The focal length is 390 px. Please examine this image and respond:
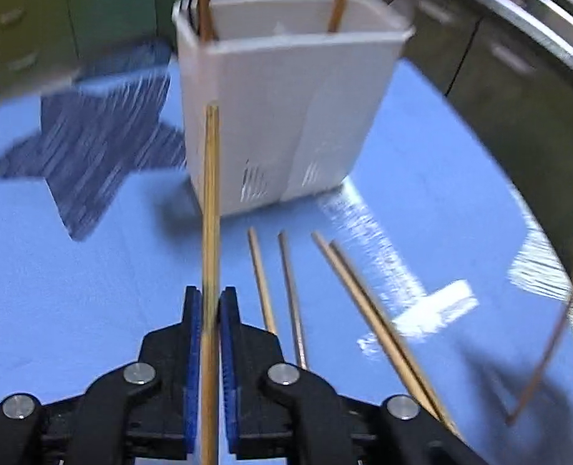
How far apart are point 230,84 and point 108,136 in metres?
0.199

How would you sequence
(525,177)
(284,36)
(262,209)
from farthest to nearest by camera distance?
1. (525,177)
2. (262,209)
3. (284,36)

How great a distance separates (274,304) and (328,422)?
0.205 metres

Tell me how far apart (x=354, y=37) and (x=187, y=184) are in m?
0.186

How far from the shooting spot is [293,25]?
9.37 inches

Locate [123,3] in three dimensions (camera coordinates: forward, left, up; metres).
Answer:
(1.311, 0.655, 0.981)

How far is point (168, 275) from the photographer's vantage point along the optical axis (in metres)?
0.269

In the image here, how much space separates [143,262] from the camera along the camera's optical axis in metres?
0.270

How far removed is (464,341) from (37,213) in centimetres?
37.1

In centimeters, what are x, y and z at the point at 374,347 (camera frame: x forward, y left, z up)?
(26.9, -6.7, -8.4)

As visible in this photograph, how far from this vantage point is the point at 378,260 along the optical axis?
30.9 centimetres

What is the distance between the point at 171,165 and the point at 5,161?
0.563ft

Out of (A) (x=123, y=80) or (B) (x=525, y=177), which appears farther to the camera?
(B) (x=525, y=177)

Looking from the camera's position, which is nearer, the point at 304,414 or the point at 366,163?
the point at 304,414

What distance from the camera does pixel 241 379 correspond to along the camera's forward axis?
0.081 m

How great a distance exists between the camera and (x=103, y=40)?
1.389m

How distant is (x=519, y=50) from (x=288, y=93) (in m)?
0.645

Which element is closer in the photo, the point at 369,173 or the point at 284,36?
the point at 284,36

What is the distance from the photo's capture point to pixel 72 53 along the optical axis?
1.320 m

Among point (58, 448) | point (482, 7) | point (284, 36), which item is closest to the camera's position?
point (58, 448)

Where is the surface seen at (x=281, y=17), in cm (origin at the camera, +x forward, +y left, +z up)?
(23.1, -0.2, 14.4)

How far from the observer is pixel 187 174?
0.322 m

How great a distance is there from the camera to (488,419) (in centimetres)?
25.0
